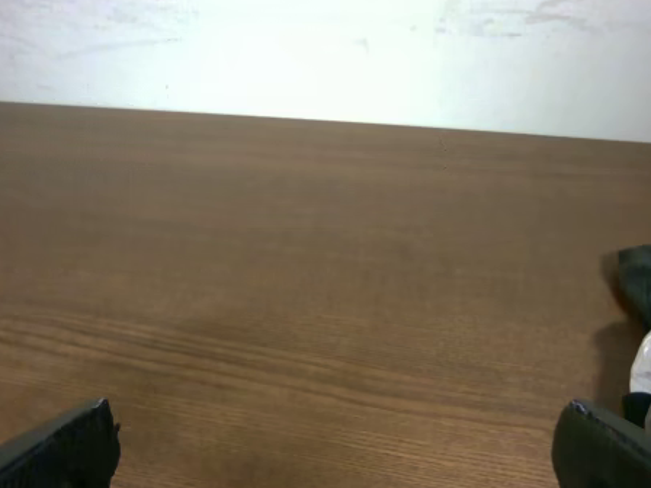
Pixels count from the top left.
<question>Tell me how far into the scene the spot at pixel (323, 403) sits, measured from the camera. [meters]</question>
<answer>around 0.285 meters</answer>
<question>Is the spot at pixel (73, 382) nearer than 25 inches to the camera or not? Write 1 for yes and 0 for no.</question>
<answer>1</answer>
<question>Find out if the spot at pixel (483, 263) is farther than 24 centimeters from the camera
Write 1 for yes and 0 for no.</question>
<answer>1</answer>
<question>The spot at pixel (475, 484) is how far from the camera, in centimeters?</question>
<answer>around 24.2 centimeters</answer>
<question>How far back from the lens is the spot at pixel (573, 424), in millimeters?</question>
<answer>around 88 millimeters</answer>
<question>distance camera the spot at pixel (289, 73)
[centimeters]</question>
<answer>around 60.4 centimeters</answer>
